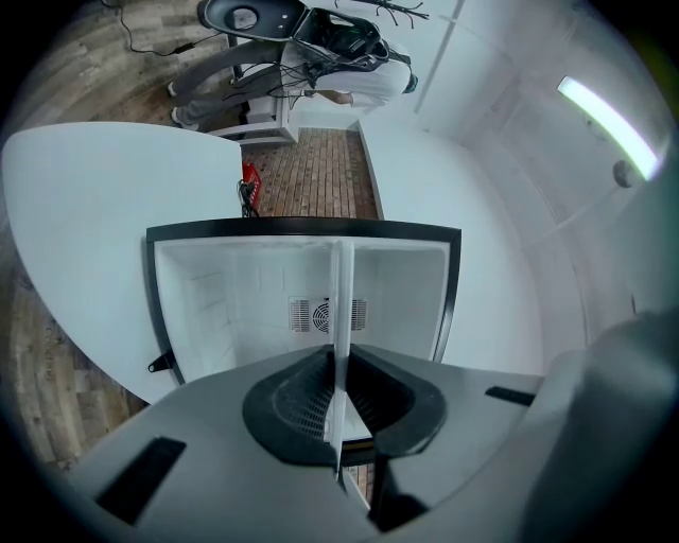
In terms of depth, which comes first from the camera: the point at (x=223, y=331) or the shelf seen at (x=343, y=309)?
The shelf seen at (x=343, y=309).
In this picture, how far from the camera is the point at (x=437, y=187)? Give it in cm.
Approximately 118.7 cm.
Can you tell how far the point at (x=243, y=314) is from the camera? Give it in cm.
Approximately 37.0 cm.
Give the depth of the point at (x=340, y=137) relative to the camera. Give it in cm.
Approximately 153.0 cm.
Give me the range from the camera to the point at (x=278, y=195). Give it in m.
Approximately 1.092 m.
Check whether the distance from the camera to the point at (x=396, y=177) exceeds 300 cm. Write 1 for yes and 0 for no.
0
